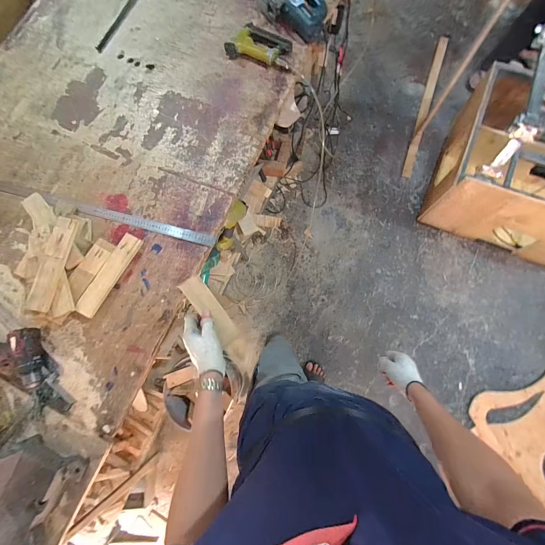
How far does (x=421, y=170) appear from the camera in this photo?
151.9cm

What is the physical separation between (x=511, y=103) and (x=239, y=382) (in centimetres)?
207.2

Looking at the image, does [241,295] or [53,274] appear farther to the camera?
[241,295]

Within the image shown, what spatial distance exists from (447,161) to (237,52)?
1225 mm

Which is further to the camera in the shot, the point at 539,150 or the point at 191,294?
the point at 539,150

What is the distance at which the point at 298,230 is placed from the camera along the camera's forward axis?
1523mm

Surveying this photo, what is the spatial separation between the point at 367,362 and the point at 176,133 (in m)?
1.273

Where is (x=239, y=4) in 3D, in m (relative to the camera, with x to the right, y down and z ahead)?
(-0.115, -0.940, 0.938)

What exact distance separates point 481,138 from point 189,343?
1.601 metres

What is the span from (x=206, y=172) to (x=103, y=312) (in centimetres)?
49.7

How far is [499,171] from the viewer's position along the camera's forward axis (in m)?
1.075

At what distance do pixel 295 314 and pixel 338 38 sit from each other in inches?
49.75

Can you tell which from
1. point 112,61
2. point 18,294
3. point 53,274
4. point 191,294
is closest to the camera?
point 191,294

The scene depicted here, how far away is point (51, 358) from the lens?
72.4 centimetres

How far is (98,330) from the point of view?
735 millimetres

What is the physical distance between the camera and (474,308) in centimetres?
132.3

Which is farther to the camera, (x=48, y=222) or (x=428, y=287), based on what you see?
(x=428, y=287)

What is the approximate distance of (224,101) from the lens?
86.3 cm

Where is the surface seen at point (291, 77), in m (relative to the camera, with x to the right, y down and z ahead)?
(0.061, -0.626, 0.860)

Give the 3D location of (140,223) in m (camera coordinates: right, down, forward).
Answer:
(-0.391, -0.146, 0.792)

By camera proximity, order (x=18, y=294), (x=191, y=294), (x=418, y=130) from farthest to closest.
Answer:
(x=418, y=130)
(x=18, y=294)
(x=191, y=294)

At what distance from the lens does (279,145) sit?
137.4 cm

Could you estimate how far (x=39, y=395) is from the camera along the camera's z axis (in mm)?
699
